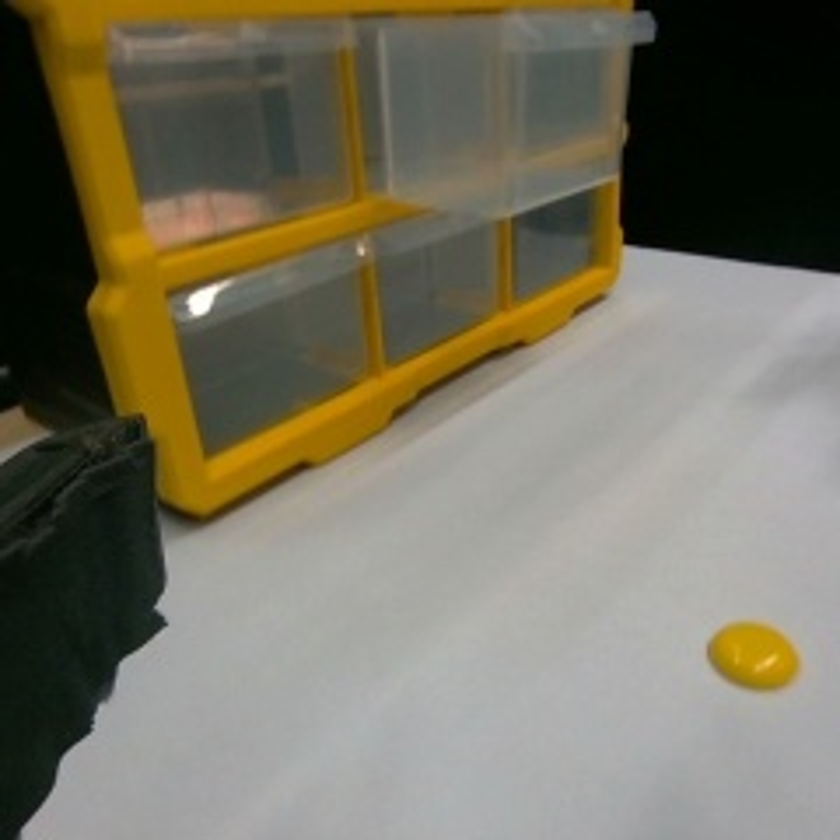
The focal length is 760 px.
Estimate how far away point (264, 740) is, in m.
0.237
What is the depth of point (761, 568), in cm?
30.1
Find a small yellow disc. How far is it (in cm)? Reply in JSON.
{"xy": [754, 656], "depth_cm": 25.4}
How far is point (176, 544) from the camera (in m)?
0.330
